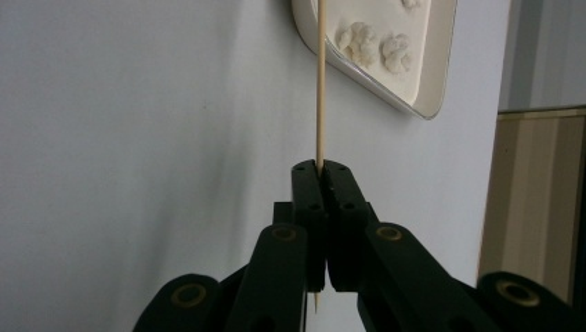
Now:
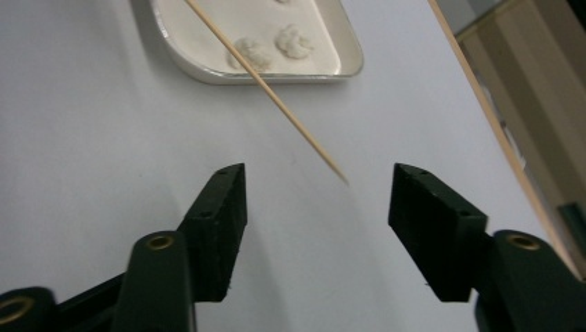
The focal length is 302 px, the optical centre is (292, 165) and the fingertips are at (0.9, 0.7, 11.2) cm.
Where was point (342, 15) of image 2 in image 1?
[445, 54]
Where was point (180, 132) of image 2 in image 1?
[260, 82]
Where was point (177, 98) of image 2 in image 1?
[275, 46]
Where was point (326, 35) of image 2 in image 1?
[420, 62]
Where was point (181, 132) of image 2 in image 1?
[262, 83]
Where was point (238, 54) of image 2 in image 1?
[352, 37]
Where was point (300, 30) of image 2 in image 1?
[409, 47]
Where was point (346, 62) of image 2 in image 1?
[421, 99]
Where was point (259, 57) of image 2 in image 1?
[368, 52]
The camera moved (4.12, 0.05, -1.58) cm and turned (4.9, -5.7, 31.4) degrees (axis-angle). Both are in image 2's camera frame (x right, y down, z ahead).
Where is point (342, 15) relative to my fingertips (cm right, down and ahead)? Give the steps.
Match in image 1: (445, 54)
Lens distortion: small
Without the rotation = (445, 54) rotated by (-4.9, 5.7, -31.4) degrees = (401, 6)
Parallax in x = 401 − 342 = 59 px
Pixels from centre = 401 − 292 = 109 px
Depth = (focal length × move right − pixels from centre × move ahead) ÷ parallax = (302 × 4.12 − 109 × (-1.58)) ÷ 59 = (1244.24 − (-172.22)) ÷ 59 = 1416.46 ÷ 59 = 24.0 cm
Right of the camera = (x − centre x) × depth ÷ focal length = (342 − 292) × 24.0 ÷ 302 = 4.0 cm
Down from the camera = (y − centre y) × depth ÷ focal length = (15 − 165) × 24.0 ÷ 302 = -11.9 cm
Offset = (right, down, depth) − fingertips = (4.0, -11.9, 24.0) − (0.9, 0.7, 11.2) = (3.1, -12.6, 12.8) cm
Between the fingers? no
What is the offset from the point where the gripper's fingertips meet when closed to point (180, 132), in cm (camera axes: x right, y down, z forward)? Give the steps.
Match in image 1: (260, 82)
Lens distortion: small
Without the rotation = (260, 82) rotated by (-4.9, 5.7, -31.4) degrees = (258, 129)
Parallax in x = 258 − 180 = 78 px
Pixels from centre = 258 − 292 = -34 px
Depth = (focal length × move right − pixels from centre × move ahead) ÷ parallax = (302 × 4.12 − (-34) × (-1.58)) ÷ 78 = (1244.24 − 53.72) ÷ 78 = 1190.52 ÷ 78 = 15.3 cm
Right of the camera = (x − centre x) × depth ÷ focal length = (180 − 292) × 15.3 ÷ 302 = -5.7 cm
Down from the camera = (y − centre y) × depth ÷ focal length = (132 − 165) × 15.3 ÷ 302 = -1.7 cm
Offset = (right, down, depth) − fingertips = (-5.7, -1.7, 15.3) − (0.9, 0.7, 11.2) = (-6.6, -2.4, 4.1) cm
Between the fingers? no
